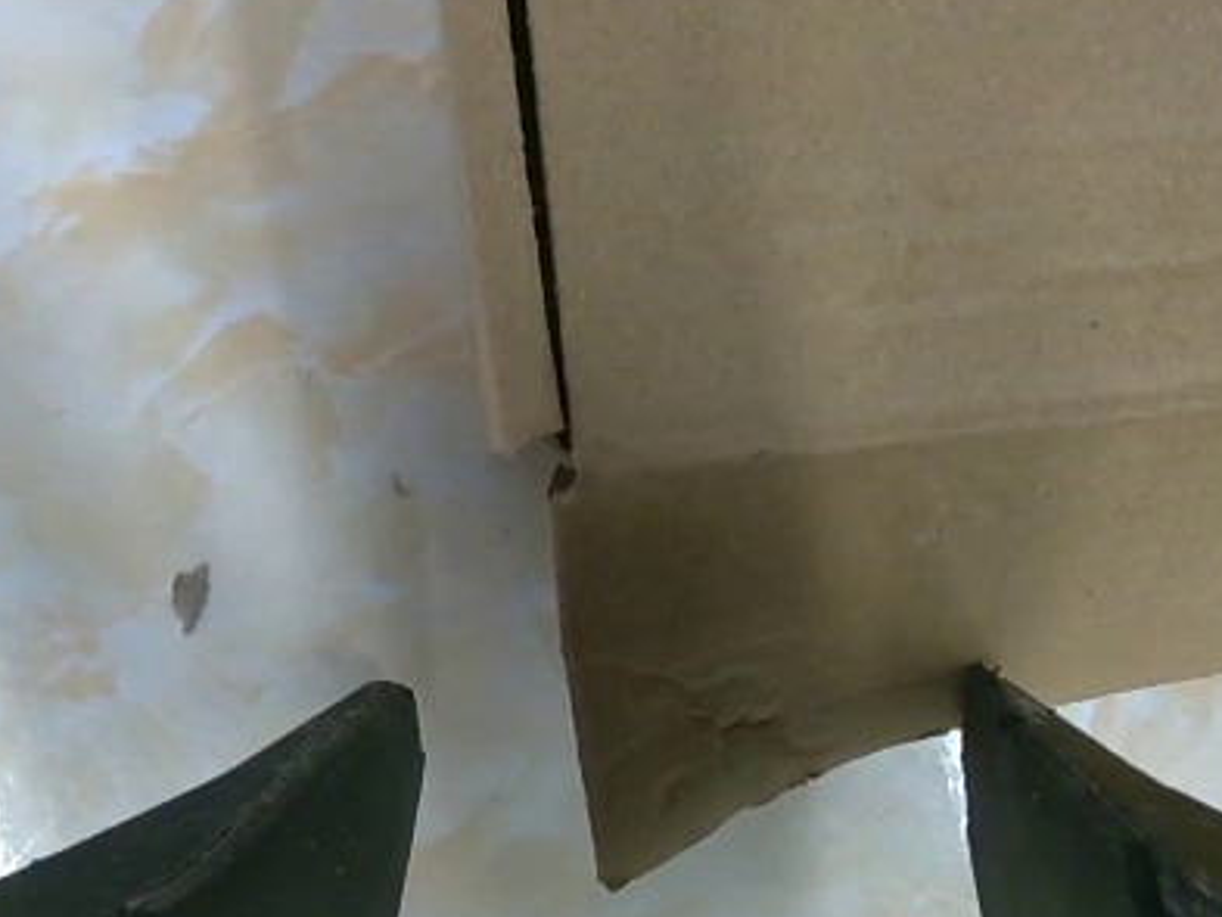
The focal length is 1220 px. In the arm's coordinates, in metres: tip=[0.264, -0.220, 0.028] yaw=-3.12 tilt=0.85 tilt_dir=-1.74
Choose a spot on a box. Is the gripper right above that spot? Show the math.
Box: at (1071, 244)
Where the gripper would land: (682, 711)
Error right in the picture ≈ 0.036 m
Error up in the picture ≈ 0.052 m
Picture right, in the arm's axes = (cos(yaw), sin(yaw)) = (cos(-3.12), sin(-3.12)) = (-1.000, -0.022)
Picture up, in the arm's axes = (-sin(yaw), cos(yaw)) = (0.022, -1.000)
Move = error right × picture right + error up × picture up = 0.036 × (-1.000, -0.022) + 0.052 × (0.022, -1.000) = (-0.035, -0.053) m
Goal = tip + move = (0.264, -0.220) + (-0.035, -0.053) = (0.229, -0.273) m
Length of the move = √((-0.035)² + (-0.053)²) = 0.064 m
Lined up (within 0.02 m)? 0.064 ≥ 0.02, so no
